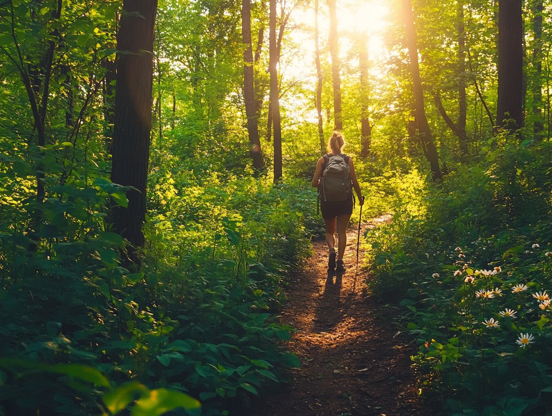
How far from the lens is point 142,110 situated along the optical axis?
184 inches

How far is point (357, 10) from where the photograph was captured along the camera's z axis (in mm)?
18234

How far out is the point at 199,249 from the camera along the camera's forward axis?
211 inches

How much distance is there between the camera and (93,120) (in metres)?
5.70

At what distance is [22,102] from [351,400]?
6321 mm

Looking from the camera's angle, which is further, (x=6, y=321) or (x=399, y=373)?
(x=399, y=373)

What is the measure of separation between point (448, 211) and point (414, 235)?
1.21 metres

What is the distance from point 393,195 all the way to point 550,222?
9.80 m

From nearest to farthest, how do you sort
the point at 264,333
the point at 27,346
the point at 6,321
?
1. the point at 27,346
2. the point at 6,321
3. the point at 264,333

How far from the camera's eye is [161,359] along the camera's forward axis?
2811 mm

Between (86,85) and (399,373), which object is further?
(86,85)

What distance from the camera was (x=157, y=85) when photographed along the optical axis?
741 inches

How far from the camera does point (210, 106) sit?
83.1 ft

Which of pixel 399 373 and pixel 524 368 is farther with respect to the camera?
pixel 399 373

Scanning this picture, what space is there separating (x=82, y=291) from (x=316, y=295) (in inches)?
160

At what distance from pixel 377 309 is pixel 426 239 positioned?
1834 millimetres

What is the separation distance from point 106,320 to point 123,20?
336cm

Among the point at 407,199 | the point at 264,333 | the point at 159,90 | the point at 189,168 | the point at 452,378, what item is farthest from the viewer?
the point at 159,90

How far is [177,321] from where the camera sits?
11.1ft

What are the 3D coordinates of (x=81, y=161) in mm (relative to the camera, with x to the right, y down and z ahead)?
(-2165, -517, 4547)

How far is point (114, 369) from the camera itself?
2.52 meters

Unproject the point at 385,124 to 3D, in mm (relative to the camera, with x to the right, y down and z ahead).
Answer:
(5767, -4417, 21562)

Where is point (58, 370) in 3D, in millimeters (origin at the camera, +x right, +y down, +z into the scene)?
(-313, 233, 587)
